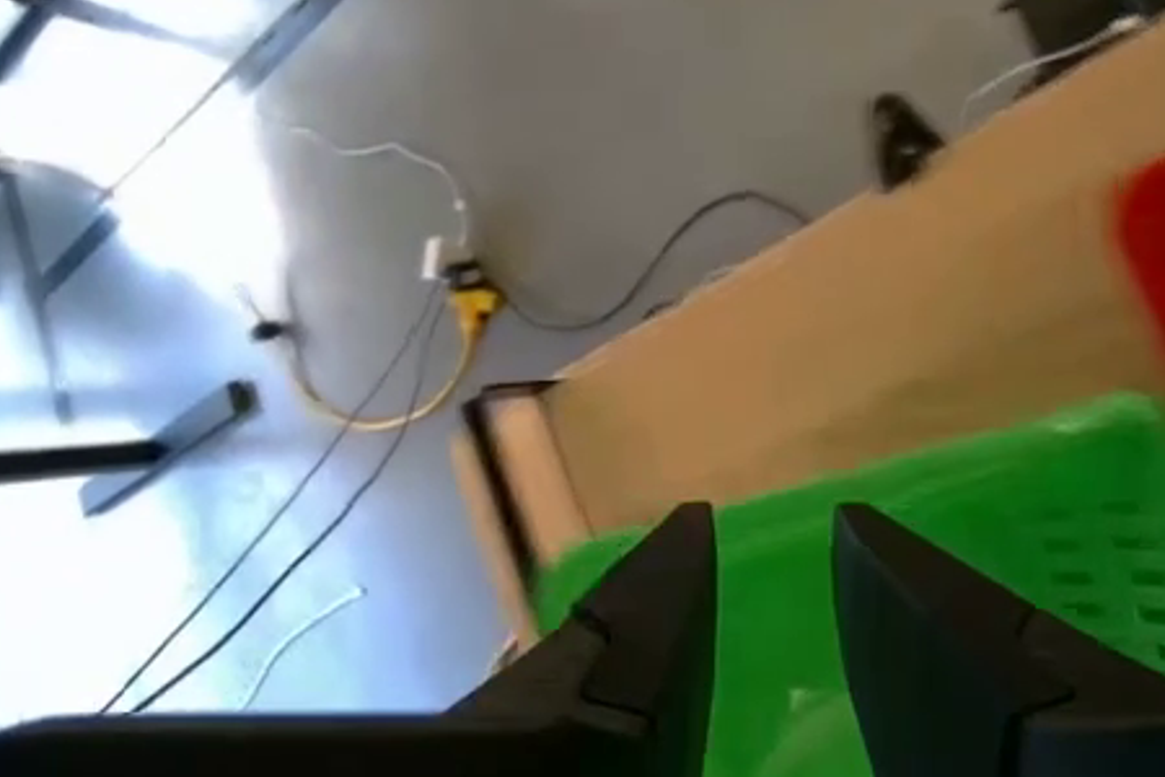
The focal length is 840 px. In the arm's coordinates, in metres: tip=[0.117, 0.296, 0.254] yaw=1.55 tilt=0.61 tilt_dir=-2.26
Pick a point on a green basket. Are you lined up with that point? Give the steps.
Green basket: pixel (1062, 503)
Where the gripper would land if lowered straight down: (984, 476)
Gap right in the image ≈ 0.024 m
Gap up in the image ≈ -0.003 m
Image right, in the arm's axes = (cos(yaw), sin(yaw)) = (cos(1.55), sin(1.55)) = (0.021, 1.000)
Image up, in the arm's axes = (-sin(yaw), cos(yaw)) = (-1.000, 0.021)
Move = gap right * image right + gap up * image up = 0.024 * (0.021, 1.000) + (-0.003) * (-1.000, 0.021) = (0.004, 0.024) m
New position = tip + move = (0.117, 0.296) + (0.004, 0.024) = (0.121, 0.320) m
Length of the move = sqrt(0.004^2 + 0.024^2) = 0.024 m
Lined up (within 0.02 m)? 0.024 >= 0.02, so no
